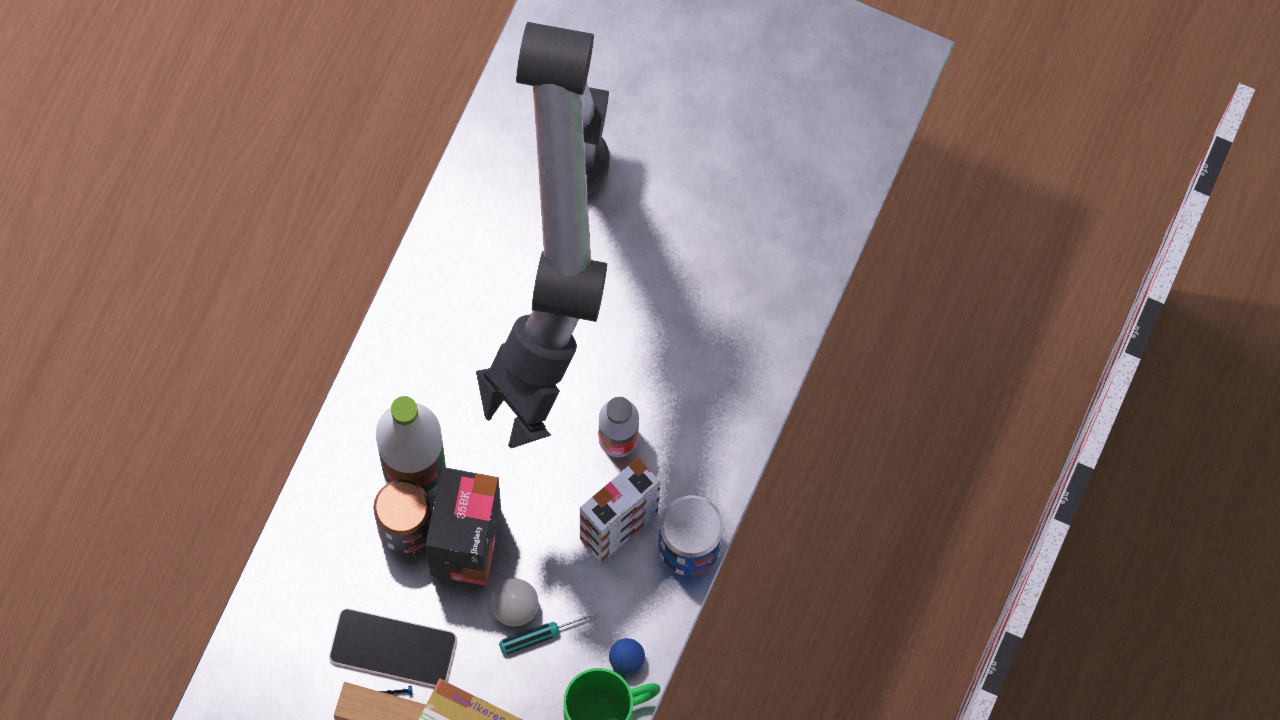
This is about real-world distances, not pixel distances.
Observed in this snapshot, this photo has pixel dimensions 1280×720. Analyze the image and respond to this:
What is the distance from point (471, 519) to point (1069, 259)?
1.261 meters

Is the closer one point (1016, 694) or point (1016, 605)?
point (1016, 605)

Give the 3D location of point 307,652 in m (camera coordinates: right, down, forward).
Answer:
(-0.393, 0.345, 4.633)

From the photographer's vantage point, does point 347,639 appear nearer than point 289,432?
Yes

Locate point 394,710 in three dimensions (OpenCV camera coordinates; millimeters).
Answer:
(-285, 407, 4556)

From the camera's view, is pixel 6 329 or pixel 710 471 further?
pixel 6 329

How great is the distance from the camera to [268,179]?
5.452 meters

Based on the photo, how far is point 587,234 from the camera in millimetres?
4179

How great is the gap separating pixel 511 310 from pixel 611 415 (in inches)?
9.78

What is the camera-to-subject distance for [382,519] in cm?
455.1

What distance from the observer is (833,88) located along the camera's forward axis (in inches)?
190.04

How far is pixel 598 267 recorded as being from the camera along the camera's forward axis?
4.190m

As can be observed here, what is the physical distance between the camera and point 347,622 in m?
4.635

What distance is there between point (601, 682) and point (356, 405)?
17.80 inches

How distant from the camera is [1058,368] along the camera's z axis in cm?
539.8

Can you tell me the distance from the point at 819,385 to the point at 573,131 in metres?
1.326

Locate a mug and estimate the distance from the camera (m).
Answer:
[604,696], 4.620 m

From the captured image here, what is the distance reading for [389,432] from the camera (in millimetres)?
4473
